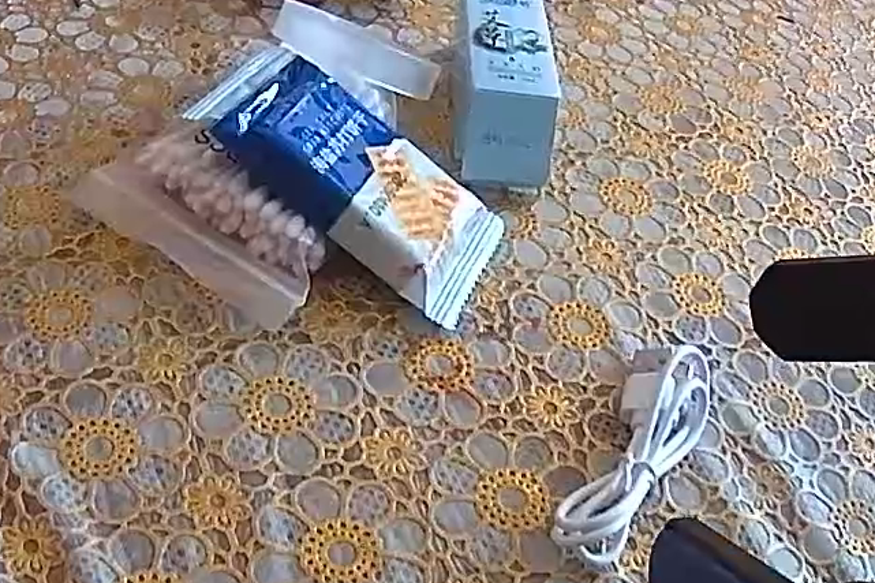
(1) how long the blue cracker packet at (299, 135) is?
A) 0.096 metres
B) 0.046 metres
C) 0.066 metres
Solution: A
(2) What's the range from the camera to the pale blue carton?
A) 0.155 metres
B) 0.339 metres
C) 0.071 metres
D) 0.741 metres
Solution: B
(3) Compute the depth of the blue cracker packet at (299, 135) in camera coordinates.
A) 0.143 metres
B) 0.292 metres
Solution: B
